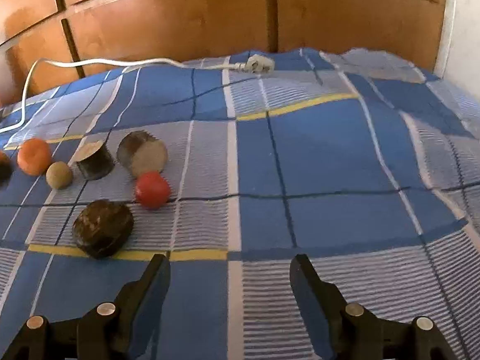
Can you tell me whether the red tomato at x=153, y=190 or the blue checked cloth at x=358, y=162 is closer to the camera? the red tomato
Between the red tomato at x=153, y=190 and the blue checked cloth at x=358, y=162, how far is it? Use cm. approx. 16.6 cm
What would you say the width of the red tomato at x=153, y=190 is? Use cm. approx. 2.4 cm
